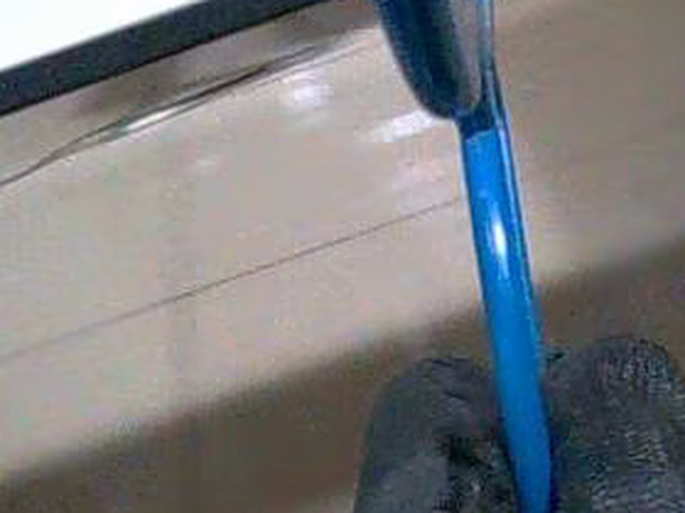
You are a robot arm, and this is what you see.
[request] What distance separates the surface at (524,403) from the camera?
A: 8 cm B: 19 cm C: 5 cm D: 12 cm
[reply] A: 8 cm
[request] What distance separates the surface at (639,465) from the camera?
A: 7 cm B: 32 cm C: 15 cm
[reply] A: 7 cm
[request] What distance separates the surface at (678,484) from the camera?
A: 14 cm B: 9 cm C: 6 cm D: 20 cm
[reply] C: 6 cm
